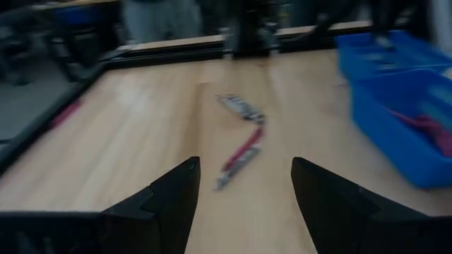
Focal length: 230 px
[request] Operator check: the blue basket at (x=413, y=92) left or right of TCP?
[reply] Right
[request] how far is the blue basket at (x=413, y=92) in front of gripper along the direction its pointing
(Unit: centimeters) Roughly is fine. Spell it out.
[reply] Twenty-two centimetres
